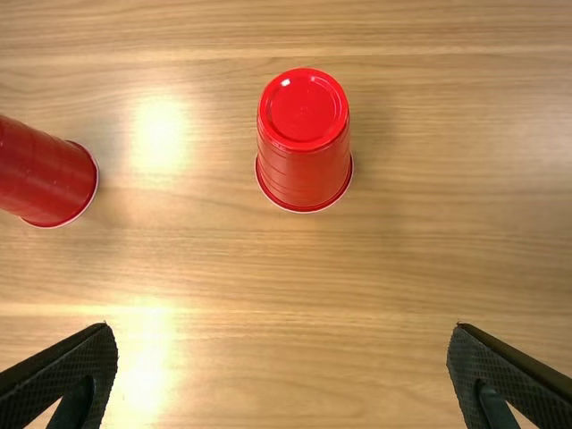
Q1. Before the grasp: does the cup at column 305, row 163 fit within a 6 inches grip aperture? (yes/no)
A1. yes

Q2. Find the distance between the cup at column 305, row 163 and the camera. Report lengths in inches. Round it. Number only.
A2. 10

